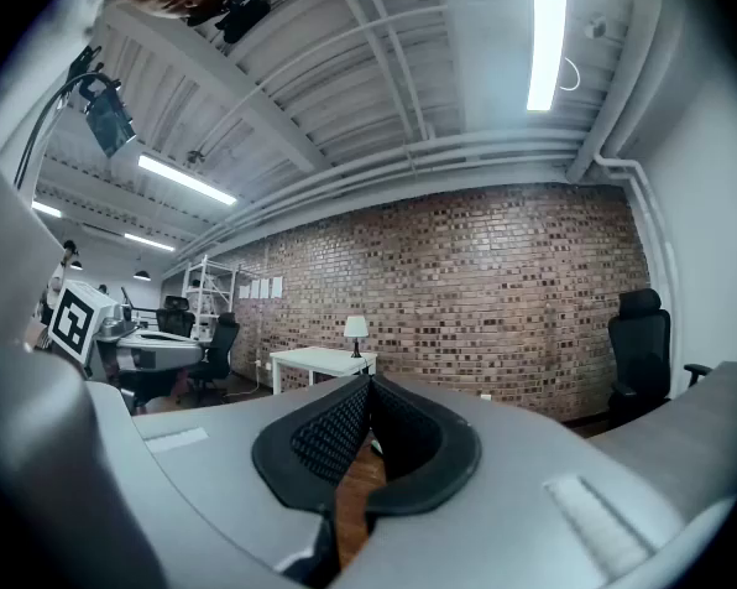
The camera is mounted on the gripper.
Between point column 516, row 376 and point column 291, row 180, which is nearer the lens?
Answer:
That would be point column 516, row 376.
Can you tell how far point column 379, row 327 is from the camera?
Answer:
180 centimetres.
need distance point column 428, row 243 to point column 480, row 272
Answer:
It's about 55 centimetres.
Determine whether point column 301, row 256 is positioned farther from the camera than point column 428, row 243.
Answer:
yep
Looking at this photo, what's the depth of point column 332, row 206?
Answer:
It's about 221 centimetres away.
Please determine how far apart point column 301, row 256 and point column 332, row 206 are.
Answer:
77 centimetres
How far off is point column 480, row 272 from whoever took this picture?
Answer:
It's 148 centimetres away.
